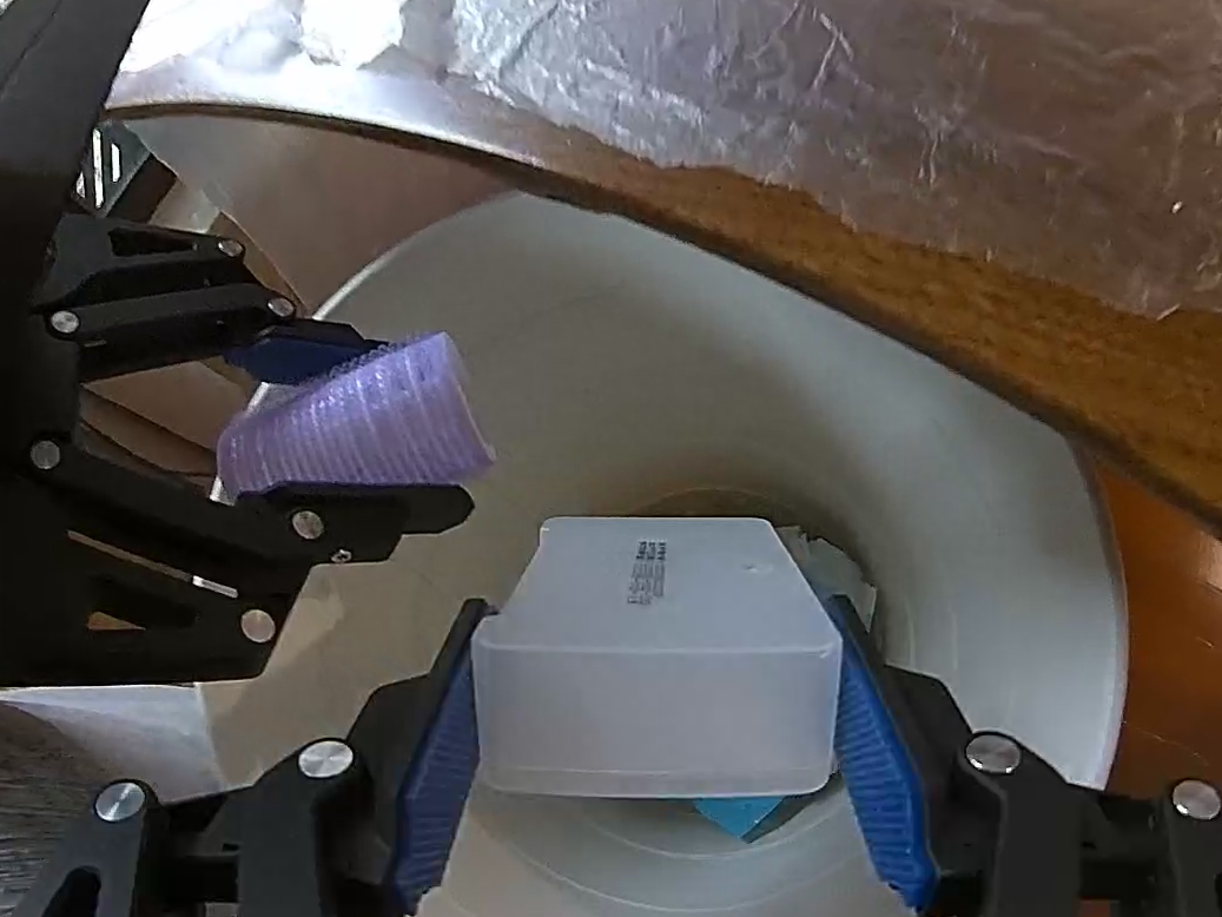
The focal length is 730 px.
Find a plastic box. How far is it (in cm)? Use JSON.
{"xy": [659, 664], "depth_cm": 10.4}
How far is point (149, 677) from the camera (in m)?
0.09
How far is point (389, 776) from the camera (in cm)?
7.4
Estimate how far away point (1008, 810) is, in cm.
6.4
